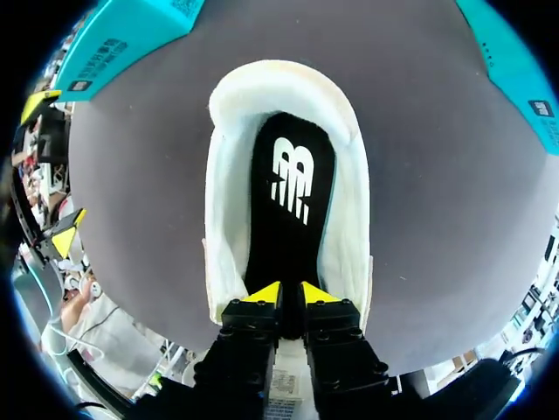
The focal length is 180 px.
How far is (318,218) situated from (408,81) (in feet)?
0.541

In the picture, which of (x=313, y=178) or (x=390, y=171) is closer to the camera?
(x=313, y=178)

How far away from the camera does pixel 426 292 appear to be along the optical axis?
7.43 inches

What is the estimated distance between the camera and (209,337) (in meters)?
0.282

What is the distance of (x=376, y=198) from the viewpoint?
161 mm

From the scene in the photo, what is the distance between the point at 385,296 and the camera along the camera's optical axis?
197mm

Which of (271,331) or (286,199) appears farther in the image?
(286,199)

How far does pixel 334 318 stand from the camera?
0.074m

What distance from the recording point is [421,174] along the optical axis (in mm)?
146

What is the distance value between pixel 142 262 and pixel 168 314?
0.436 ft

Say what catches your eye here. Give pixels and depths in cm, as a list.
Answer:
- black insole [288,198]: 12.7 cm

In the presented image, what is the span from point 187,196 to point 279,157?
13.1 centimetres

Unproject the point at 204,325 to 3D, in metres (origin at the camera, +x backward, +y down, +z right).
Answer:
(-0.269, 0.205, -0.161)

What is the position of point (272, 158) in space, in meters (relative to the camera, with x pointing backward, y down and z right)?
(-0.120, -0.038, -0.013)

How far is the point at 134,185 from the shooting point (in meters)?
0.193

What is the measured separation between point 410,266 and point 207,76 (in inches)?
12.34

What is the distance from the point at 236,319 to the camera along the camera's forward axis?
2.84 inches

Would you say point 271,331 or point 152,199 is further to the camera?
point 152,199
